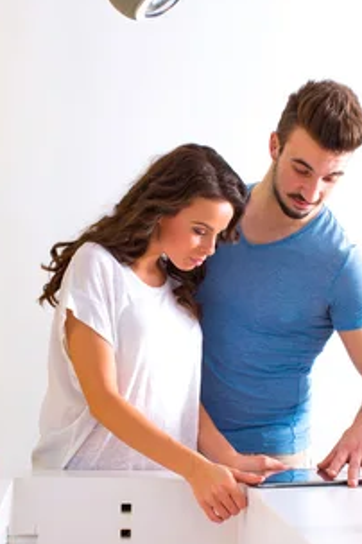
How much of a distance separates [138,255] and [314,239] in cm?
45

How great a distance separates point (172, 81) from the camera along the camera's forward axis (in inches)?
155

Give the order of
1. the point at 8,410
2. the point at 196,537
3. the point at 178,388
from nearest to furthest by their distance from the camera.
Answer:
the point at 196,537 < the point at 178,388 < the point at 8,410

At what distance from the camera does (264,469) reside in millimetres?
1950

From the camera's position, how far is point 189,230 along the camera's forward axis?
2.06m

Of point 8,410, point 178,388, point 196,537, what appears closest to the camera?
point 196,537

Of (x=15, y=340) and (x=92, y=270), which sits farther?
(x=15, y=340)

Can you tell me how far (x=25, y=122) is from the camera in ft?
12.6

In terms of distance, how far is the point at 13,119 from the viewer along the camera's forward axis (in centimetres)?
384

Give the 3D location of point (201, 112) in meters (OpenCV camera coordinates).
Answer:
(0.07, -0.56, 3.94)

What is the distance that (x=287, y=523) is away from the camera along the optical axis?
1470mm

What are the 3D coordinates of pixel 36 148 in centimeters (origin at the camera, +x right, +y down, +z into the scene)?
(-50, -43, 385)

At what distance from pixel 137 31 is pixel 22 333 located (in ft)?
3.69

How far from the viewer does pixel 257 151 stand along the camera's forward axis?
3934mm

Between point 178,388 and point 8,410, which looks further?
point 8,410

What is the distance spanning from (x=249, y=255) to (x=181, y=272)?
0.20 meters

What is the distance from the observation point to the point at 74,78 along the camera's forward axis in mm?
3877

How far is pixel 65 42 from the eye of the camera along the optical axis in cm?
387

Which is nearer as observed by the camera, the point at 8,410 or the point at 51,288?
the point at 51,288

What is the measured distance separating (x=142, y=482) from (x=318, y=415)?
2237 mm

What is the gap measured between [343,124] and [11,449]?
2.02m

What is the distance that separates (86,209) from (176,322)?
183cm

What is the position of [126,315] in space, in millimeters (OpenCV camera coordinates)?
(-97, 76, 1953)
